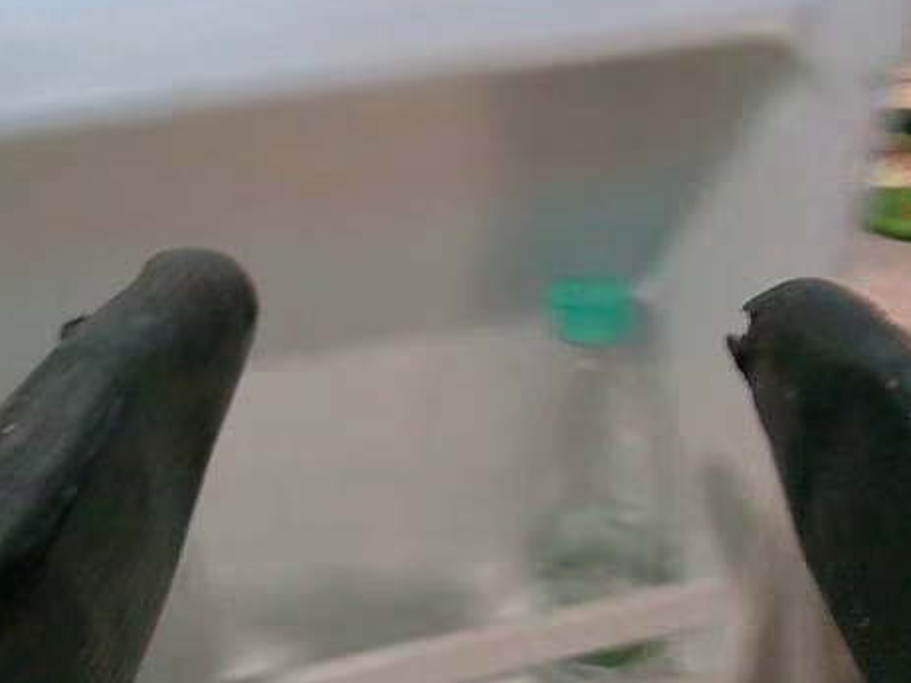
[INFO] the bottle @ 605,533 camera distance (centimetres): 30.2
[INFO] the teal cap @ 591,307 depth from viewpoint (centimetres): 27.2
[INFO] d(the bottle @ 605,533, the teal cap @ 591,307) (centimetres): 9.2
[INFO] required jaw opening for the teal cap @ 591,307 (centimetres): 2.7
